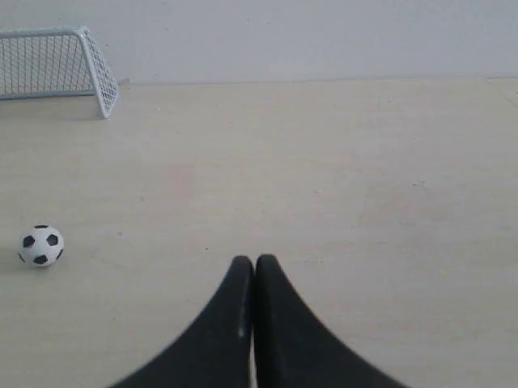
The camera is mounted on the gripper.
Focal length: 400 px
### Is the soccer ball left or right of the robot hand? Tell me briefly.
Confirmed: left.

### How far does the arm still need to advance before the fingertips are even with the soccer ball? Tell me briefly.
I'd say 19.1 cm.

